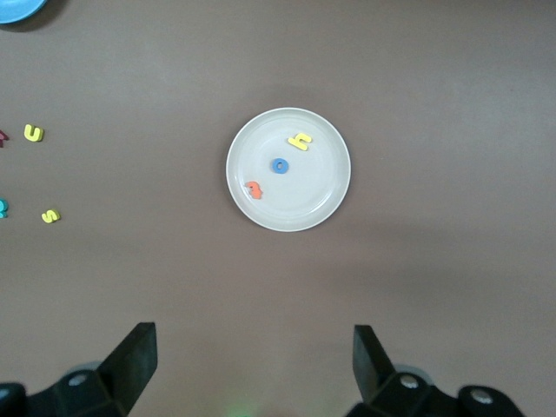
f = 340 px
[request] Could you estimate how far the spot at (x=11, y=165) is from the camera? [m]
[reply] 0.561
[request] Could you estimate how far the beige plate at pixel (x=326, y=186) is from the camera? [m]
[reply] 0.556
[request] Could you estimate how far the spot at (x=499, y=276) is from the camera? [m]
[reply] 0.593
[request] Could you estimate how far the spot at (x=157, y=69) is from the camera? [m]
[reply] 0.529
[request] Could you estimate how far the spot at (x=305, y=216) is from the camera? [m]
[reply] 0.566
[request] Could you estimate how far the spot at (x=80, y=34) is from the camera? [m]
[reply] 0.519
